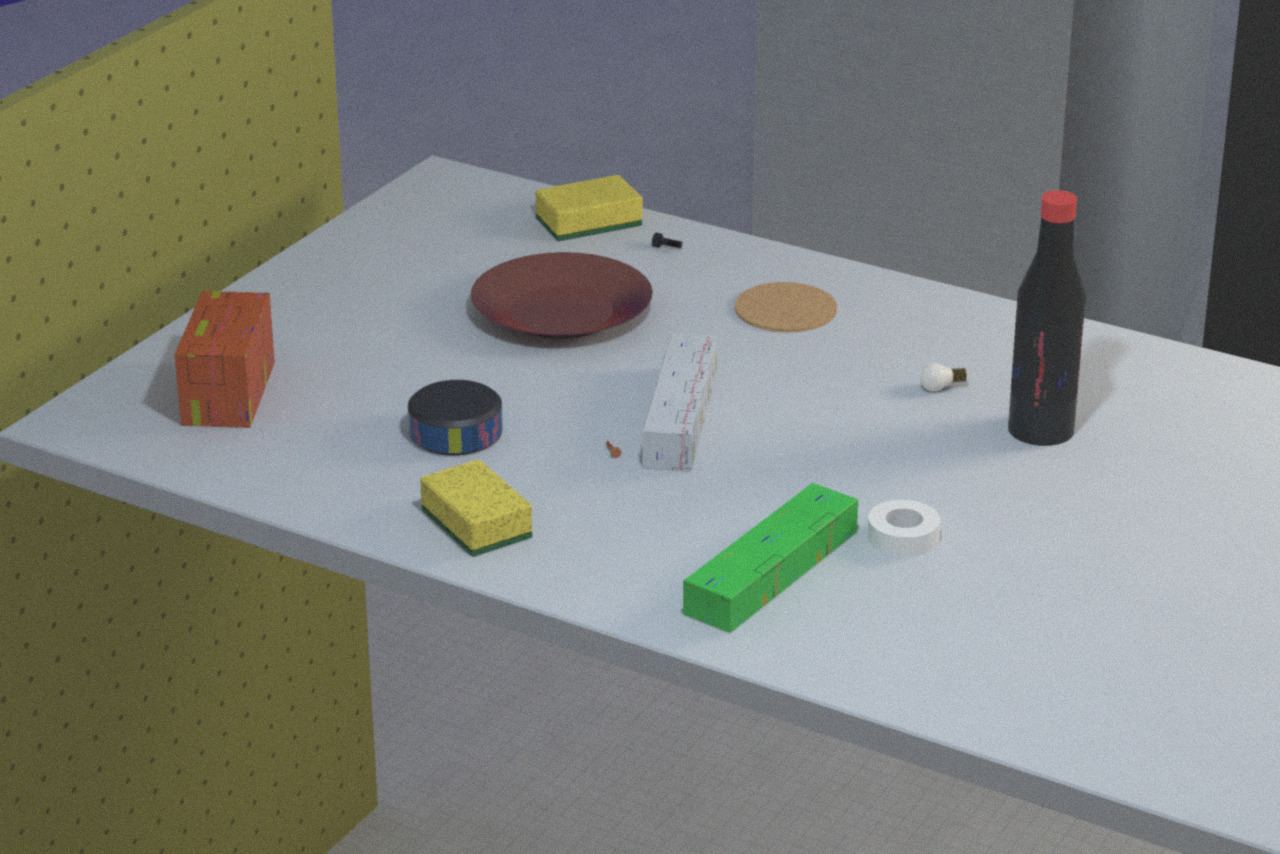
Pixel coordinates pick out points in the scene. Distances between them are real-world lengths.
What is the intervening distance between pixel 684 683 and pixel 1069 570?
1.142 ft

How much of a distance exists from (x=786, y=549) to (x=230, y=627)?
42.30 inches

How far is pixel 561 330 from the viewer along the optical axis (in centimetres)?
275.0

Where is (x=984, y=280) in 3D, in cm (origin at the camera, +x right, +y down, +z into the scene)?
(49.9, -21.2, 415.2)

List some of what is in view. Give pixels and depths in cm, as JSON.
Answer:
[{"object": "can", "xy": [455, 417], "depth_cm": 254.0}, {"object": "box", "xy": [770, 557], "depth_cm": 234.1}]

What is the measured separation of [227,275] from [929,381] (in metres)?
0.836

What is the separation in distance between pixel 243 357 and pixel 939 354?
0.657 metres

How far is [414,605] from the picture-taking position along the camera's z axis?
4.047m

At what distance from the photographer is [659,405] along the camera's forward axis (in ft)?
8.371

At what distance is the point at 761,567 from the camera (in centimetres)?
232.7

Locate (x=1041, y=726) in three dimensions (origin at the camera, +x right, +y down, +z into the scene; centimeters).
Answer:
(30.8, 22.9, 219.4)

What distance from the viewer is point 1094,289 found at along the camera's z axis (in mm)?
4272

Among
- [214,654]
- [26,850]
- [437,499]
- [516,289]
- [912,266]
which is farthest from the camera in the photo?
[912,266]

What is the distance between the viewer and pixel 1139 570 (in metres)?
2.386

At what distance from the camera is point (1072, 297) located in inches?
98.38

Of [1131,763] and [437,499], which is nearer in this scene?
[1131,763]

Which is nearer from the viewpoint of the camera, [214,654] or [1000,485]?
[1000,485]

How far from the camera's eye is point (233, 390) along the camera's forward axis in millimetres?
2576
